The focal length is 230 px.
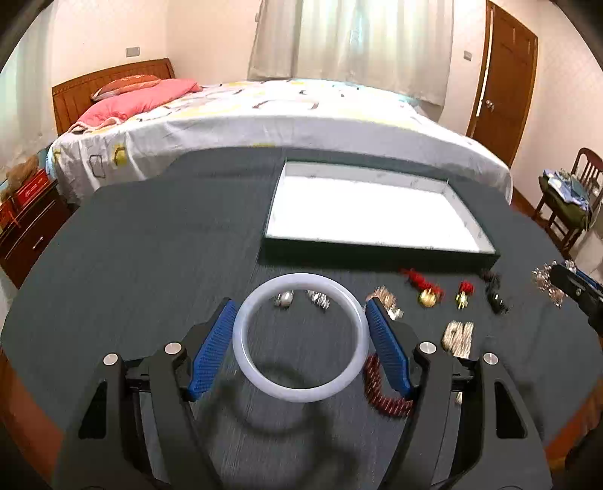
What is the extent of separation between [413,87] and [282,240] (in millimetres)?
1991

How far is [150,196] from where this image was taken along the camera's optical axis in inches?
14.10

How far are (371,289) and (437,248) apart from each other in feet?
0.304

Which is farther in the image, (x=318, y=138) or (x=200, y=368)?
(x=318, y=138)

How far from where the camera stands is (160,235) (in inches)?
11.14

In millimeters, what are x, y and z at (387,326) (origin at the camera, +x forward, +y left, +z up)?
(87, -36, -34)

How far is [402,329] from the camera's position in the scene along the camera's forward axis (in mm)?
83

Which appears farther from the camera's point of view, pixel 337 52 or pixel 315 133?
pixel 337 52

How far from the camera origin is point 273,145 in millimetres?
582

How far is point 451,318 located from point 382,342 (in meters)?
0.183

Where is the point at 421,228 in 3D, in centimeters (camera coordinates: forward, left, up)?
(32.0, -18.1, 2.3)

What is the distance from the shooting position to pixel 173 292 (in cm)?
22.0

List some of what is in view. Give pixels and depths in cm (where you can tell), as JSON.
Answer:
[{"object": "dark red bead strand", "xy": [384, 406]}, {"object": "red tasselled charm", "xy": [426, 290], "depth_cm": 22.9}, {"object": "small pearl brooch", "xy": [283, 300]}, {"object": "bed", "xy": [264, 124], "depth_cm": 56.5}, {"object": "pearl strand", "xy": [458, 336]}, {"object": "chair", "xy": [570, 213]}]

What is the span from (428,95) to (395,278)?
2025mm

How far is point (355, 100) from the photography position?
91.2cm

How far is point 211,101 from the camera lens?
0.814m

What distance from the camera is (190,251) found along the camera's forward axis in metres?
0.264

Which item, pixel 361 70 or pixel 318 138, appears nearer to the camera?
pixel 318 138
